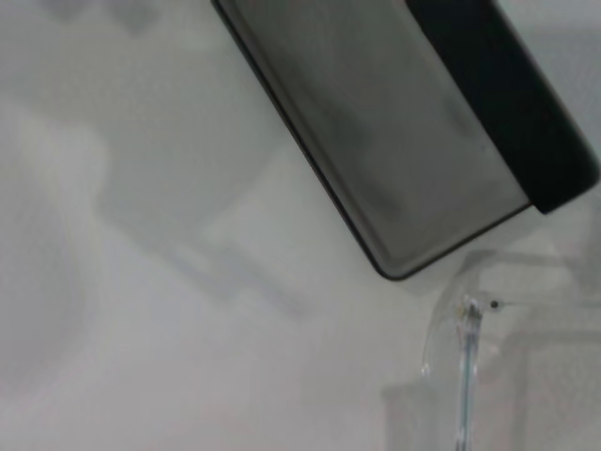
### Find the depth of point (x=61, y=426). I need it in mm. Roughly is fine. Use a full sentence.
The image puts point (x=61, y=426) at a depth of 207 mm.

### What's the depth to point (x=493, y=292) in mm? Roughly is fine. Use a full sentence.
Seen from the camera, point (x=493, y=292) lies at a depth of 204 mm.

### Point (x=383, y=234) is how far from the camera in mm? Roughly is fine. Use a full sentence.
Relative to the camera, point (x=383, y=234) sits at a depth of 205 mm.

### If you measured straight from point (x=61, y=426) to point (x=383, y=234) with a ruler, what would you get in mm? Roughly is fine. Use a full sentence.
The vector from point (x=61, y=426) to point (x=383, y=234) has a length of 135 mm.

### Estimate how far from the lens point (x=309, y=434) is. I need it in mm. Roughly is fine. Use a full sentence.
The depth of point (x=309, y=434) is 203 mm.

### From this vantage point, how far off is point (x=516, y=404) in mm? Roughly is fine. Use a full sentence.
Point (x=516, y=404) appears at a camera distance of 201 mm.

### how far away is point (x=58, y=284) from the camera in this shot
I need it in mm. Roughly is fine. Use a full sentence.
Relative to the camera, point (x=58, y=284) sits at a depth of 211 mm.

